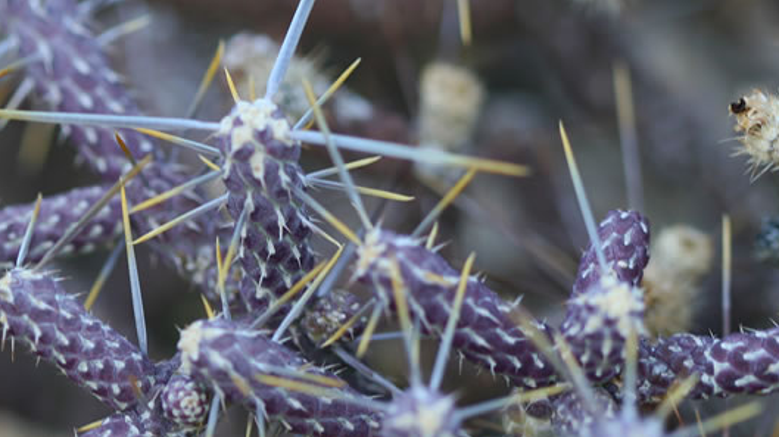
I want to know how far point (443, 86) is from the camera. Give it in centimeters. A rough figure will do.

30

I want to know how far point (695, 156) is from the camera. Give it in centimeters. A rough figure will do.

34

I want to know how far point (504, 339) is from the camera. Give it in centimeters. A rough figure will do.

22

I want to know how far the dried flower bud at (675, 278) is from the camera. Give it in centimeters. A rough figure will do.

27

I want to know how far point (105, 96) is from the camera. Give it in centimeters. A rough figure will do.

27

